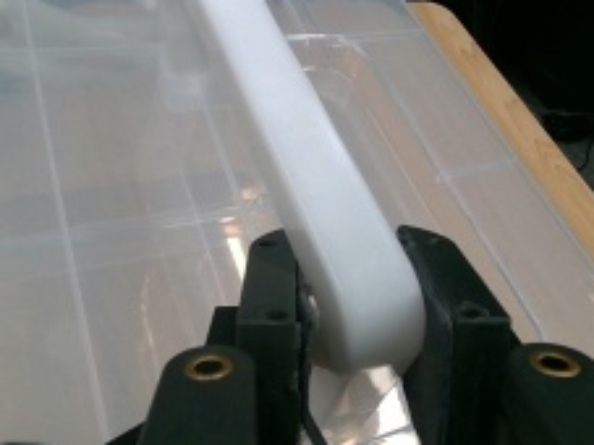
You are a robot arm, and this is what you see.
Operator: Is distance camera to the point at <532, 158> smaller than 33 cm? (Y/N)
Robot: N.
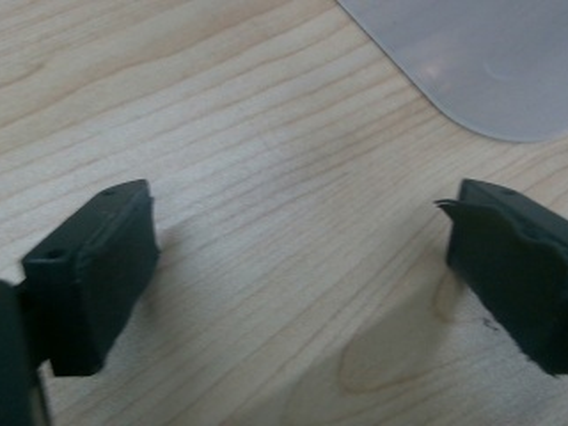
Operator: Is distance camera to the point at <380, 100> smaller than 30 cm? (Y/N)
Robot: Y.
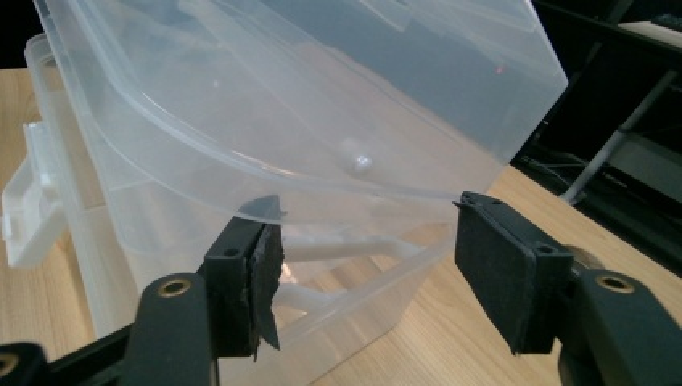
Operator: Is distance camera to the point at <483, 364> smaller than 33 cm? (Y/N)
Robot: Y.
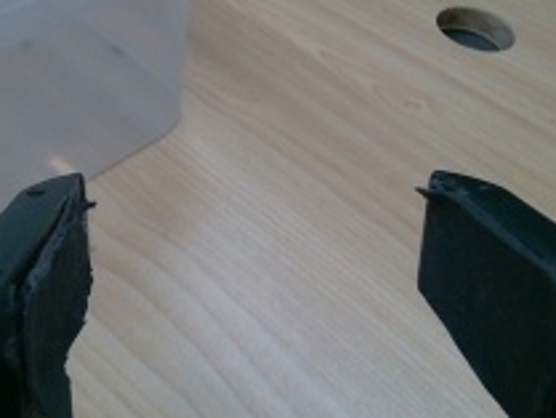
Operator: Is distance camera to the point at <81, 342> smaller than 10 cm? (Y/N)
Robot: N.
